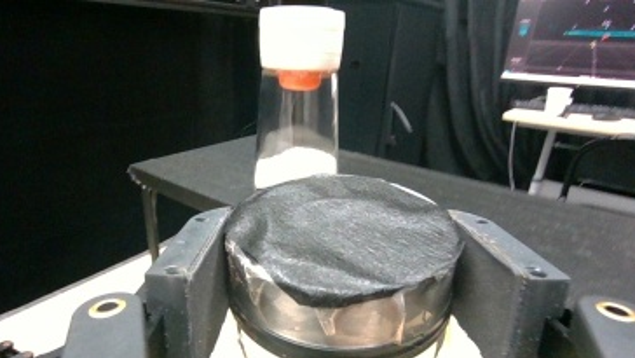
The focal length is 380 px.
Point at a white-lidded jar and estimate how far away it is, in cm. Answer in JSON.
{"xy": [302, 30], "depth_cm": 23.1}
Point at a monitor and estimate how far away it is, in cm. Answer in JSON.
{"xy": [585, 42], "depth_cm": 153.9}
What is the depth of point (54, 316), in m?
0.479
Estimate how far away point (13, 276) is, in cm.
110.8
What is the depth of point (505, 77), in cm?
169.0
